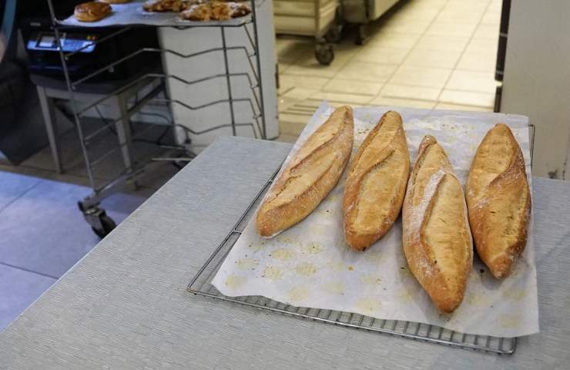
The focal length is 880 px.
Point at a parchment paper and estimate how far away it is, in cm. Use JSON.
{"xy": [383, 263], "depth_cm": 116.2}
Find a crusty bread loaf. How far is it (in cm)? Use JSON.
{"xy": [437, 228], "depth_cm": 116.4}
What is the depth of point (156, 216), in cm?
134.4
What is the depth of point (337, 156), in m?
1.366
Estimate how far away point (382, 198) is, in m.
1.243
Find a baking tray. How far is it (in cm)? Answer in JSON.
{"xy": [335, 315], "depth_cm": 110.8}
